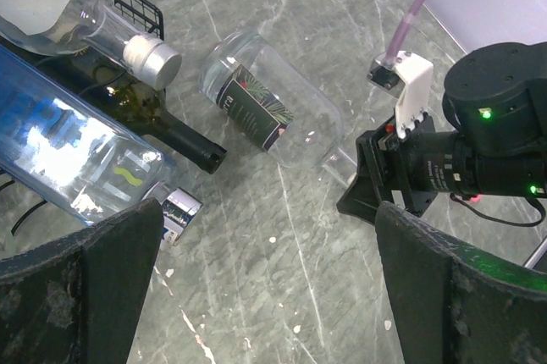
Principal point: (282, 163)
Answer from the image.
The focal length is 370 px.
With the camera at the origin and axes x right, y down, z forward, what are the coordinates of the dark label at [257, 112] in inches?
-1.0, -2.0, 14.7

